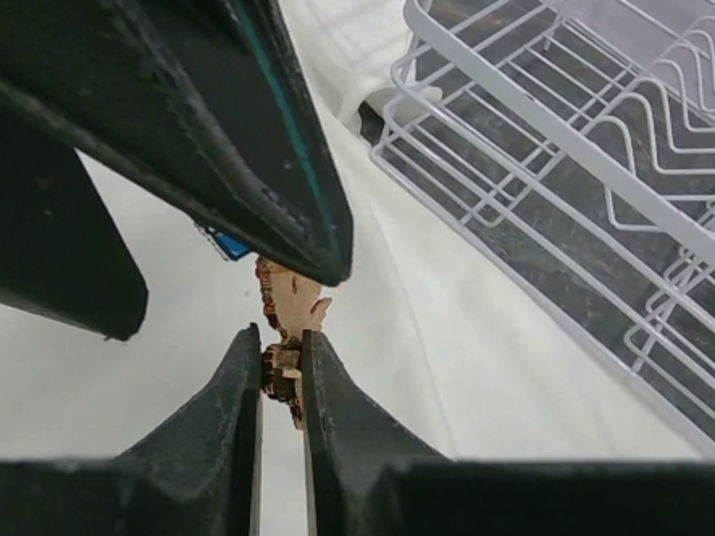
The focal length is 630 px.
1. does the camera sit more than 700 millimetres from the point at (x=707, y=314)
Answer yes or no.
no
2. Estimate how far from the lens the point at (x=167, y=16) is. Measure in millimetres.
about 73 millimetres
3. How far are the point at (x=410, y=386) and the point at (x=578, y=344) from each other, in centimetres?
about 9.8 centimetres
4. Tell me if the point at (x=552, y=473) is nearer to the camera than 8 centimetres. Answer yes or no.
yes
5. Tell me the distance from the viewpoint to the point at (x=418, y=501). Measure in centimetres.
about 3.9 centimetres
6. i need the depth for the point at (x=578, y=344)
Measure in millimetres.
about 331 millimetres
